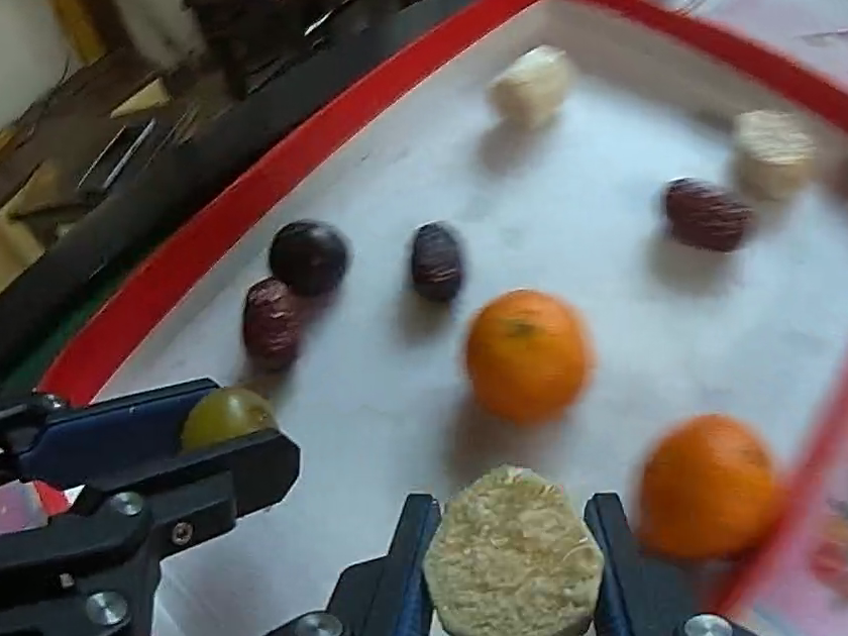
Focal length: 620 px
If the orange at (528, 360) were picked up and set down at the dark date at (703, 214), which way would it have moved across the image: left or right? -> right
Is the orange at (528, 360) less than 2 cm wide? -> no
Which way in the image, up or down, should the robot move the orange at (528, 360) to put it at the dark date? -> up
